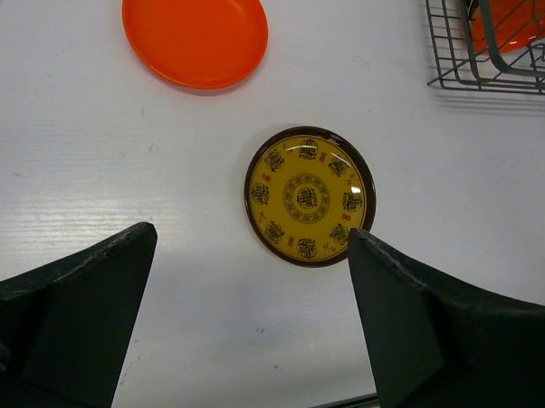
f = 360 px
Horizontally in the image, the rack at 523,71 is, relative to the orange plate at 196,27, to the right.
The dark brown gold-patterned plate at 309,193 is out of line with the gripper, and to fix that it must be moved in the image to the left.
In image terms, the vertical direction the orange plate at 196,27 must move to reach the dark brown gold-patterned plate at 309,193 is down.
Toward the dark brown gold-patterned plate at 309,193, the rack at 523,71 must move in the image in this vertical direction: down.
